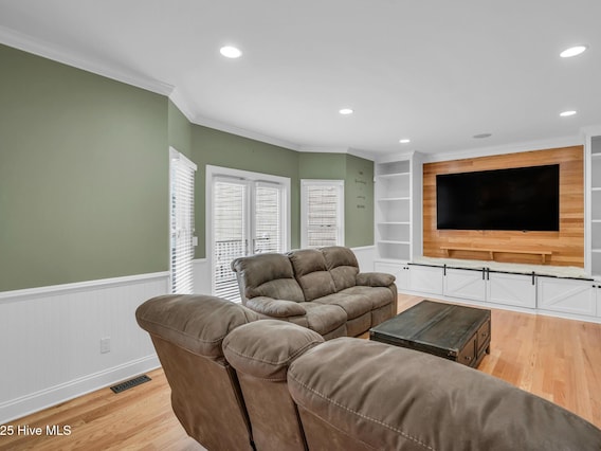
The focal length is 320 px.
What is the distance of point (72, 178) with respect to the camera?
2.59 metres

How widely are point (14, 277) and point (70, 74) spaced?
1561 mm

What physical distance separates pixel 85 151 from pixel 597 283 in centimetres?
600

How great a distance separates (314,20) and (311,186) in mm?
3490

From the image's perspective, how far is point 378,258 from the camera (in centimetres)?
635

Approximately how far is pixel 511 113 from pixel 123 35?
3.99m

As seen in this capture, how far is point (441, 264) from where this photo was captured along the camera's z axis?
219 inches

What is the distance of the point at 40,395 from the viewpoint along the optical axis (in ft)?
8.01

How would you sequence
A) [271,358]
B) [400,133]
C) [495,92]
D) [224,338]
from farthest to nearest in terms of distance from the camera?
[400,133], [495,92], [224,338], [271,358]

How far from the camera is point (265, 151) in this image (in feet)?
16.0

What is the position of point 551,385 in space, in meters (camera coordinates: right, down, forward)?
(2.12, 1.35, 2.65)

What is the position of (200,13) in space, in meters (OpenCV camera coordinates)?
(-0.61, -1.30, 2.02)

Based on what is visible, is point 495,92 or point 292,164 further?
point 292,164

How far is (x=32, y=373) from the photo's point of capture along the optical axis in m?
2.42

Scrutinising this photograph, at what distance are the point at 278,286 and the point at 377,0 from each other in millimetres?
2752

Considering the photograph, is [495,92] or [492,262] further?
[492,262]

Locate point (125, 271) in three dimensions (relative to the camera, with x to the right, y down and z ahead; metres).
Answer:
(-1.51, 0.40, 2.87)

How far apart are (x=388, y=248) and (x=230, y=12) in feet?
18.0

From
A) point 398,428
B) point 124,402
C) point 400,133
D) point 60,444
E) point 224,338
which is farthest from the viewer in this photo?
point 400,133

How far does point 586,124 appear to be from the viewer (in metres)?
4.11

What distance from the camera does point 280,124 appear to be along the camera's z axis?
14.0ft

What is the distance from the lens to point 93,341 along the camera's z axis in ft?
8.90

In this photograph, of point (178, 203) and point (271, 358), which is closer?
point (271, 358)
